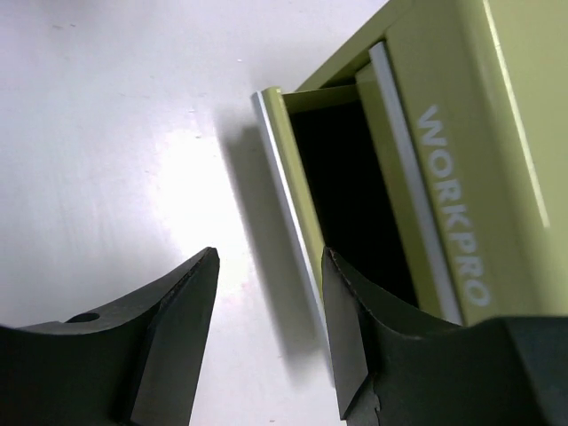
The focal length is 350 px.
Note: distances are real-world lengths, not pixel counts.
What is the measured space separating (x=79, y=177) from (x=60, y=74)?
0.276 feet

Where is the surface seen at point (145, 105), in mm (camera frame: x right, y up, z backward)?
(-120, 99, -301)

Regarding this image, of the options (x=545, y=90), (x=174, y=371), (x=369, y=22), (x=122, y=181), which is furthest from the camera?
(x=122, y=181)

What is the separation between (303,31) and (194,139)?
0.17 metres

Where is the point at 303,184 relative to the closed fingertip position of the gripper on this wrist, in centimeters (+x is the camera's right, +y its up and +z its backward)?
(2.1, 4.3, -11.6)

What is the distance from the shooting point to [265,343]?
325mm

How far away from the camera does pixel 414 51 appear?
20.8 cm

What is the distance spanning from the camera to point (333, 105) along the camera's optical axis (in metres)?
0.34

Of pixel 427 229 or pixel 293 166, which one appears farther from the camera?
pixel 293 166

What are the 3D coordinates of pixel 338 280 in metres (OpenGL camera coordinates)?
(0.018, -0.020, -0.113)

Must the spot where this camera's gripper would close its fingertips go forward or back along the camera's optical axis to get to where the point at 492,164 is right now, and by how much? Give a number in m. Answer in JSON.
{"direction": "forward", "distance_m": 0.036}

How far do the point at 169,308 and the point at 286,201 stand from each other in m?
0.19

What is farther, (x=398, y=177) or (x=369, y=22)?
(x=398, y=177)

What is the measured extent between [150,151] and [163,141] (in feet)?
0.05

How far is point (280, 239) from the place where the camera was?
339 mm

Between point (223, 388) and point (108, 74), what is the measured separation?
288 millimetres

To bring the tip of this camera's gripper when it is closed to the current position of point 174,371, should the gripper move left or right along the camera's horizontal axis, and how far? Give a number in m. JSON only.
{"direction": "left", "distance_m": 0.023}

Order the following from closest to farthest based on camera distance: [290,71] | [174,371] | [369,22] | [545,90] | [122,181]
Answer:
[174,371] → [545,90] → [369,22] → [122,181] → [290,71]

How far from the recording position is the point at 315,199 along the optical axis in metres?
0.34

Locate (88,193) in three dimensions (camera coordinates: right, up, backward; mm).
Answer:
(-158, 20, -278)

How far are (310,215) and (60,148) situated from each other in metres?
0.20

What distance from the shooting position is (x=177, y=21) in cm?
31.8

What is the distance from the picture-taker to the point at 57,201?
269mm

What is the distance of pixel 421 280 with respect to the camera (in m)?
0.28

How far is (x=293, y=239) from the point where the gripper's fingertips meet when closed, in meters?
0.13

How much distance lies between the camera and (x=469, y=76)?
0.18m

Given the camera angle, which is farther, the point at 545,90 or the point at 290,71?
the point at 290,71
